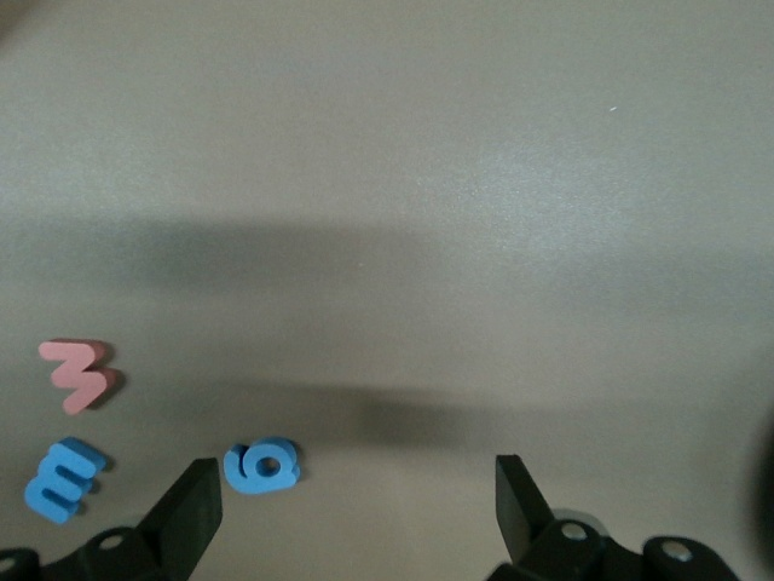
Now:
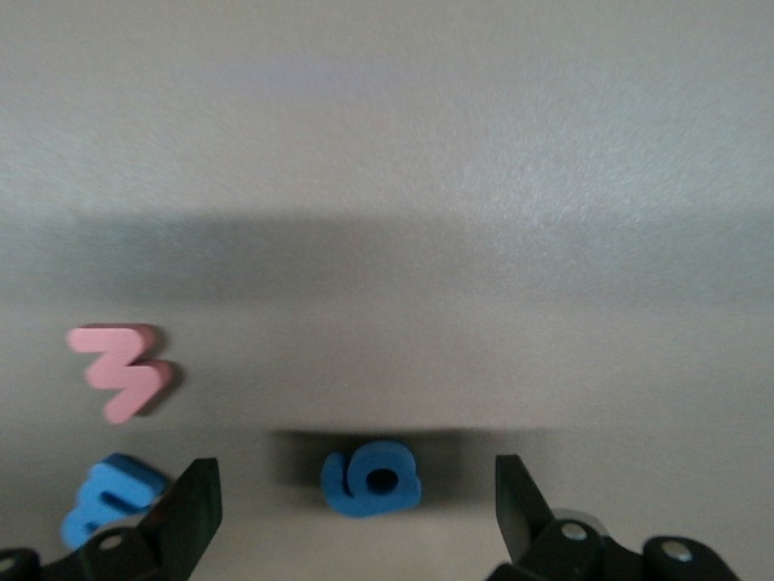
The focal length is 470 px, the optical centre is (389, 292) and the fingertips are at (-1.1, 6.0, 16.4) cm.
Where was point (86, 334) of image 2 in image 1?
[52, 346]
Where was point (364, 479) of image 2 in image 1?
[255, 465]
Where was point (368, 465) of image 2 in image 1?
[258, 454]
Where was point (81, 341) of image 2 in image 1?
[48, 352]
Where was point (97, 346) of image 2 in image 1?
[60, 356]
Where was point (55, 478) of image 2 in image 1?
[21, 454]
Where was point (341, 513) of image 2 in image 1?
[238, 489]
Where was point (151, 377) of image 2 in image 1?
[100, 380]
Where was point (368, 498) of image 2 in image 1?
[257, 478]
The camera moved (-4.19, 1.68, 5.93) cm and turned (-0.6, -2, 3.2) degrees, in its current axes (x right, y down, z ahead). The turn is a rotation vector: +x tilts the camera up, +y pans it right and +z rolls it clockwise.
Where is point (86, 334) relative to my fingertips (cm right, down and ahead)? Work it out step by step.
In image 1: (52, 346)
Lens distortion: small
Corrected for the turn = (52, 346) rotated by (0.6, 2, -3.2) degrees = (80, 358)
Disparity in y = 358 − 334 = 24 px
Pixels from centre = 358 − 292 = 66 px
Depth = (focal length × move down − pixels from centre × move ahead) / disparity = (470 × 1.68 − 66 × 5.93) / 24 = (789.6 − 391.38) / 24 = 398.22 / 24 = 16.6 cm
Right of the camera = (x − centre x) × depth / focal length = (86 − 389) × 16.6 / 470 = -10.7 cm
Down from the camera = (y − centre y) × depth / focal length = (334 − 292) × 16.6 / 470 = 1.5 cm
From the fingertips = (right, down, depth) − fingertips = (-10.7, 1.5, 16.6) − (-1.1, 6.0, 16.4) = (-9.6, -4.5, 0.2) cm
Would closing now pinch that exact spot? no
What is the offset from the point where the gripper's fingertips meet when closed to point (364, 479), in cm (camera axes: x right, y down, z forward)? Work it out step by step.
In image 1: (255, 465)
Lens distortion: small
Corrected for the turn = (255, 465) rotated by (0.6, 2, -3.2) degrees = (283, 465)
Disparity in x = 283 − 364 = -81 px
Pixels from centre = 283 − 389 = -106 px
Depth = (focal length × move right − pixels from centre × move ahead) / disparity = (470 × (-4.19) − (-106) × 5.93) / (-81) = (-1969.3 − (-628.58)) / (-81) = -1340.72 / (-81) = 16.6 cm
Right of the camera = (x − centre x) × depth / focal length = (364 − 389) × 16.6 / 470 = -0.9 cm
Down from the camera = (y − centre y) × depth / focal length = (479 − 292) × 16.6 / 470 = 6.6 cm
From the fingertips = (right, down, depth) − fingertips = (-0.9, 6.6, 16.6) − (-1.1, 6.0, 16.4) = (0.2, 0.6, 0.2) cm
Would closing now pinch that exact spot? yes
